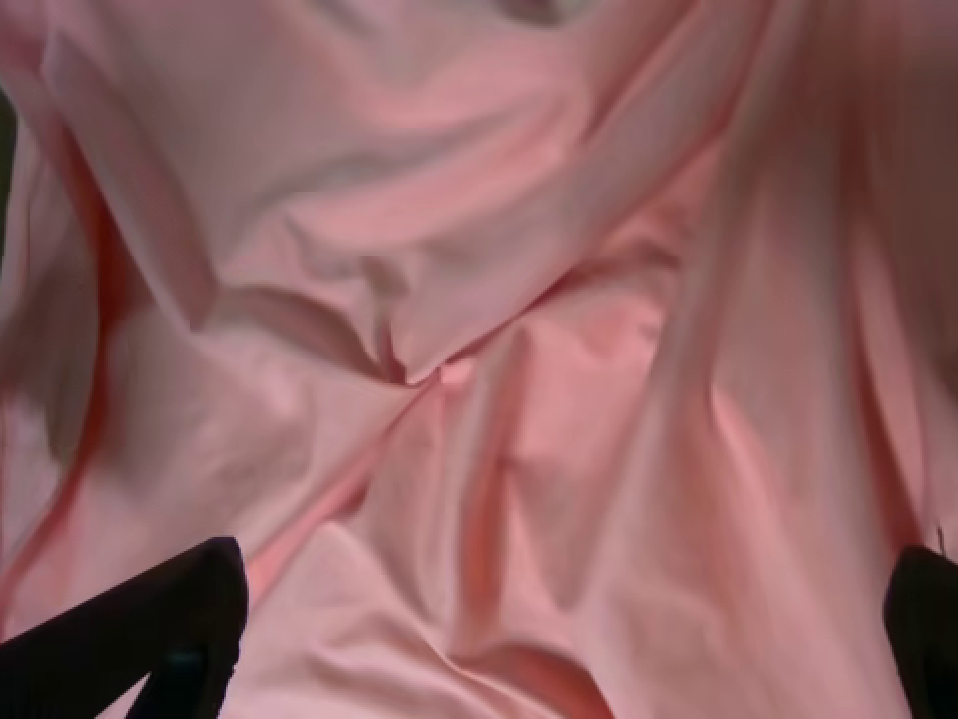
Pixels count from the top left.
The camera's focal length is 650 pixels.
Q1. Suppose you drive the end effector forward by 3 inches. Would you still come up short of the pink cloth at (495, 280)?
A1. yes

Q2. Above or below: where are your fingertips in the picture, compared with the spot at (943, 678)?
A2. above

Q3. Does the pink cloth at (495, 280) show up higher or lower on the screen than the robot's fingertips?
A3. higher

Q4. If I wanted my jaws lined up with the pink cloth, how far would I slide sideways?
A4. left: 0.9 inches

